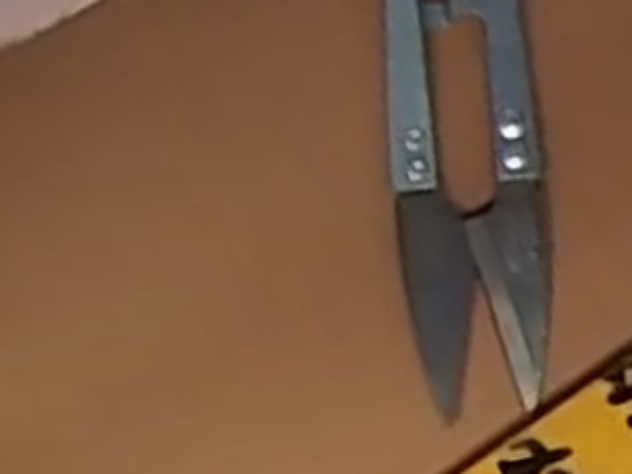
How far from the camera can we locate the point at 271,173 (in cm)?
25.1

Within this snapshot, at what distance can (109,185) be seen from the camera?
254mm

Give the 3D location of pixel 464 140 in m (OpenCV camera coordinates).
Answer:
(0.023, -0.015, 0.243)

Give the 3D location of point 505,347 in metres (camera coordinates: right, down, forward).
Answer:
(0.028, 0.016, 0.235)

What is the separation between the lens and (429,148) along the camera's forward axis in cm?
24.2

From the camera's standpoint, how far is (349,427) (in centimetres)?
23.8

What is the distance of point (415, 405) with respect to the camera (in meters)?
0.237

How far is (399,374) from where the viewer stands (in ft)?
0.780

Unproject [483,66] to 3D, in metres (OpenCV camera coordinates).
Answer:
(0.026, -0.026, 0.244)

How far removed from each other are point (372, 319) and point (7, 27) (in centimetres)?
7.8

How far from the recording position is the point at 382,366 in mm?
239

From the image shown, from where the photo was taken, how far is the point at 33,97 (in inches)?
10.16

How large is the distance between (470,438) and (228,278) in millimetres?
45

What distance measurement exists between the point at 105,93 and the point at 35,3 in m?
0.020

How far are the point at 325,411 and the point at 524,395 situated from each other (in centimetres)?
3.0

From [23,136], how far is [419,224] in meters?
0.065

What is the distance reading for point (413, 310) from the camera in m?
0.240

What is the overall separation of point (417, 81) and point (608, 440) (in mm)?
62
